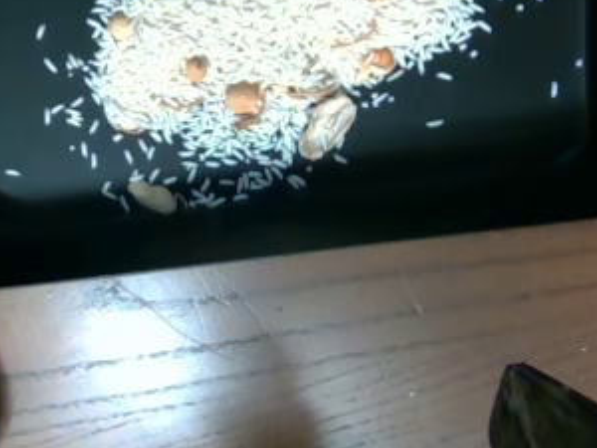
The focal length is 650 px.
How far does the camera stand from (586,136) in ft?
0.902

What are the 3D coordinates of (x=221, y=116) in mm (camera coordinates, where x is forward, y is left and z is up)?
(254, 31, 42)

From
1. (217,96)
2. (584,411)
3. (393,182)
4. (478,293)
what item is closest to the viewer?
(584,411)

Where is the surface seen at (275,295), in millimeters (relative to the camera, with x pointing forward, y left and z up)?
(287, 11, -31)

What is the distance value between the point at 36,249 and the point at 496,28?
20.0 centimetres

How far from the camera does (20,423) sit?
29.4 centimetres

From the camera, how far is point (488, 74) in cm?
26.3

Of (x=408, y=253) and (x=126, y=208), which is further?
(x=408, y=253)

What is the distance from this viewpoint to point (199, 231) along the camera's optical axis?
0.262 meters

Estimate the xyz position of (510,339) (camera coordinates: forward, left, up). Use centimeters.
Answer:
(30.5, -8.8, -4.9)

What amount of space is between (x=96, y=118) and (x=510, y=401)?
19.6cm

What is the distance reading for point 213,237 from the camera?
0.842 ft

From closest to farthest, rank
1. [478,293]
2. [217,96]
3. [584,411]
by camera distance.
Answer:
[584,411], [217,96], [478,293]

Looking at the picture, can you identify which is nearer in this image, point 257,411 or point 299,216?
point 299,216

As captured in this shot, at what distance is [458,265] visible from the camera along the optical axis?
29.1cm

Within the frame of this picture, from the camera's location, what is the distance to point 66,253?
252 mm

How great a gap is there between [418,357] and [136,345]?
0.409ft

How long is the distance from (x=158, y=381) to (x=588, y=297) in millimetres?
188

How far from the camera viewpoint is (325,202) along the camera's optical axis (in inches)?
10.65

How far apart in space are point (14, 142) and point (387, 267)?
16.5cm

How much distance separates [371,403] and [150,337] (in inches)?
4.08

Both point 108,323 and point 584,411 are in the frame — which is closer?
point 584,411

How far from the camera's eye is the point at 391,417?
31.2 centimetres
